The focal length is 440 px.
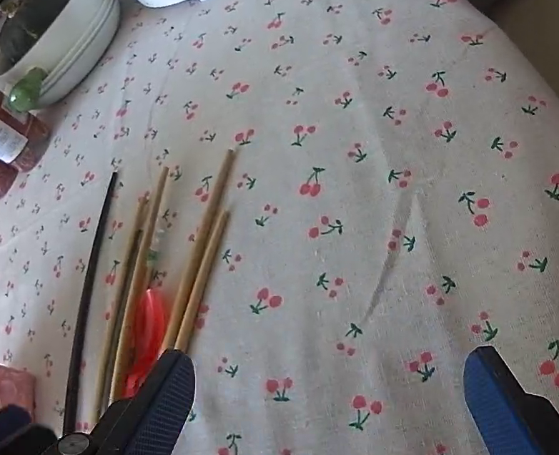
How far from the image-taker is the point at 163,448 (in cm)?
9.3

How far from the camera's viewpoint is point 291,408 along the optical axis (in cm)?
18.6

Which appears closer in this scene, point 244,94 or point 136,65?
point 244,94

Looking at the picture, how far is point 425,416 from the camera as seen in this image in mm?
155

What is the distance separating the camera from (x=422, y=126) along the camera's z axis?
0.211m

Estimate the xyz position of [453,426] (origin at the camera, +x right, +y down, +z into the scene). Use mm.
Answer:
(66, 77, 148)

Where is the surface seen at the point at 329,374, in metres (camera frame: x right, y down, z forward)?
(0.021, 0.064, 0.184)

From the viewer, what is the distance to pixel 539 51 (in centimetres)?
51.4

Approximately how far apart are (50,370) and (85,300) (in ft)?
0.208

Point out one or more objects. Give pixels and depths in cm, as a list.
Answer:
- chopsticks (200, 265): 24.0 cm

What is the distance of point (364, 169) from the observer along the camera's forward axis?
0.714 feet

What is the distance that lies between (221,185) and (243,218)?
0.030m

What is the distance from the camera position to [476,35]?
0.716ft

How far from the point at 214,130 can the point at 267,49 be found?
72mm

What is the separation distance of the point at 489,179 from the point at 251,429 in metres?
0.159

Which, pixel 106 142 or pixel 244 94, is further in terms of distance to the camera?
pixel 106 142

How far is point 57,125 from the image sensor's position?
1.360 ft

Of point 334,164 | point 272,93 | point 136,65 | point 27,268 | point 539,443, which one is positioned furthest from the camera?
point 136,65
